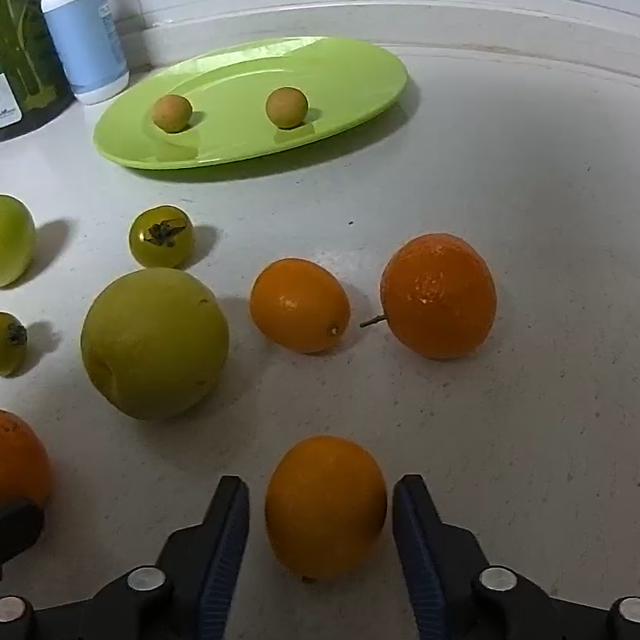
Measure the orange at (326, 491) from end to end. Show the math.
Actual size: about 3.6 cm
Edges: (326, 436), (326, 578)
Size in the image = 578 - 436 = 142 px
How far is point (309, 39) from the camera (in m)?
0.34
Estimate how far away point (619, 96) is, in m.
0.29
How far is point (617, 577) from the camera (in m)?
0.11
